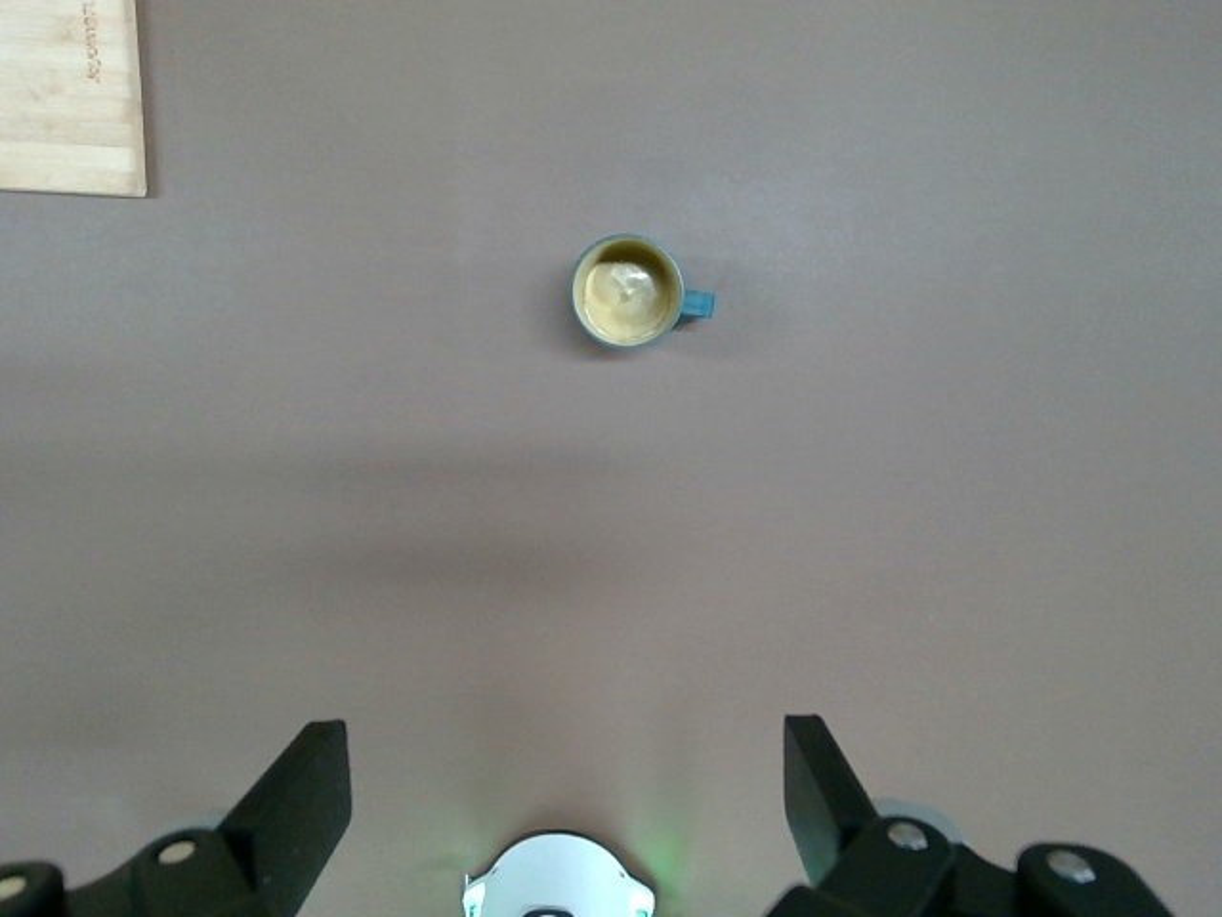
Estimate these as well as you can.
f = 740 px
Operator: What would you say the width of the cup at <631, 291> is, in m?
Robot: 0.088 metres.
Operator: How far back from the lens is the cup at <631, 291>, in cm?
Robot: 61.0 centimetres.
